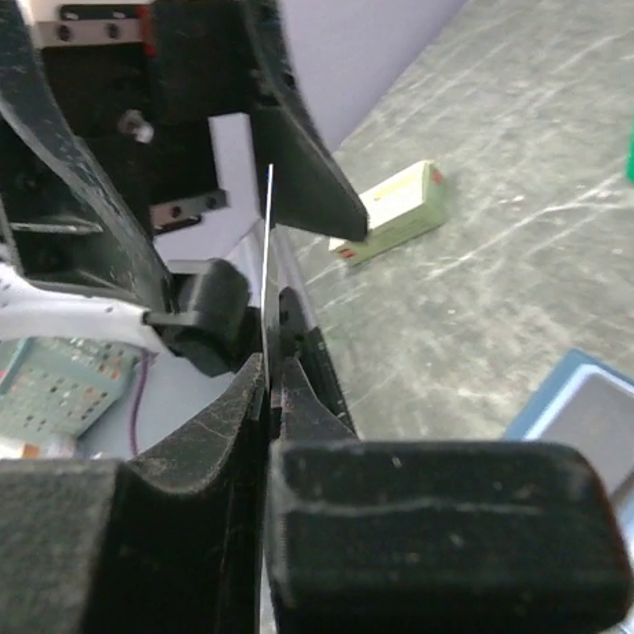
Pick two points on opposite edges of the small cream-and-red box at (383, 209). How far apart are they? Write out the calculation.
True size ≈ 6.1 cm
Endpoints: (372, 188), (402, 242)
Apparent size = √((402 − 372)² + (242 − 188)²) = 62 px
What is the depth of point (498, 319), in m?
0.378
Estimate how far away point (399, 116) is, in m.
0.617
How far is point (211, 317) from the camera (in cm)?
44.7
